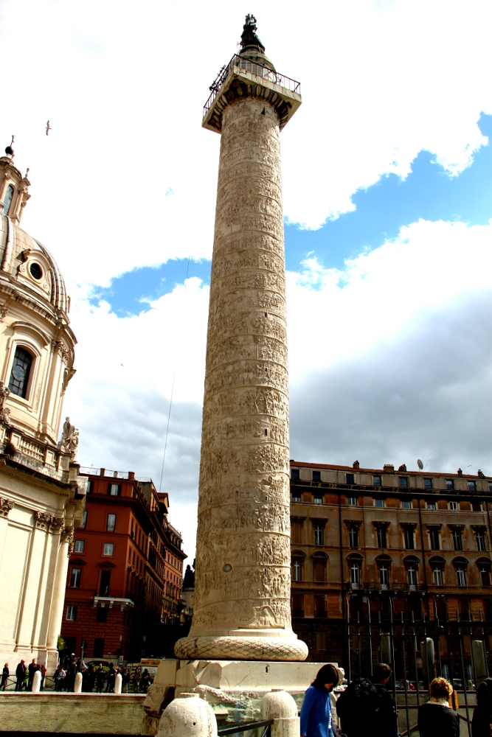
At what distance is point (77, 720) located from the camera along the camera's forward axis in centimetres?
1273

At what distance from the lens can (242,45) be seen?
15016mm

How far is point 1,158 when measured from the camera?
29516 mm

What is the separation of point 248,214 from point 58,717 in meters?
11.2

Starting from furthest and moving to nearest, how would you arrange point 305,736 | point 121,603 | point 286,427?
point 121,603
point 286,427
point 305,736

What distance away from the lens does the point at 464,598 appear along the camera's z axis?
35781 mm

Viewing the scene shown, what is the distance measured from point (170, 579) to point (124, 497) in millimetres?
31105

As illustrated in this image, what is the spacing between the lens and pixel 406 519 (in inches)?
1479

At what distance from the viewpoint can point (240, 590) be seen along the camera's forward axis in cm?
927

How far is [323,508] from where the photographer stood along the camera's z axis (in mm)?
36531

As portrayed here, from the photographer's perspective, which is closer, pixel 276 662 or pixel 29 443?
pixel 276 662

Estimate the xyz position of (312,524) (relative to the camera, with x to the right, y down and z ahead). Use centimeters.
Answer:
(397, 933, 3600)

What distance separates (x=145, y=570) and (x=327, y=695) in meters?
43.5

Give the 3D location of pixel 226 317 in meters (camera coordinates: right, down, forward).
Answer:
(-0.37, -0.96, 11.29)

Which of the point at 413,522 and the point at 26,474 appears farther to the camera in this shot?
the point at 413,522

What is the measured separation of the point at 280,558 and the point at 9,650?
1364 centimetres

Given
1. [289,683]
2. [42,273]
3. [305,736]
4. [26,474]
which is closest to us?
[305,736]

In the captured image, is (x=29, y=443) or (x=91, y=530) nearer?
(x=29, y=443)

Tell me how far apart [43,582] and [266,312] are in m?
15.4

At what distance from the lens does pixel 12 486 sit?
20.4 meters

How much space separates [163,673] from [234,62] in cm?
1265

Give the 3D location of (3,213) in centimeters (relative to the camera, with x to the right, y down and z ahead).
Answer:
(-1144, -732, 2838)

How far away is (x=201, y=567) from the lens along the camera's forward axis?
9.95 metres
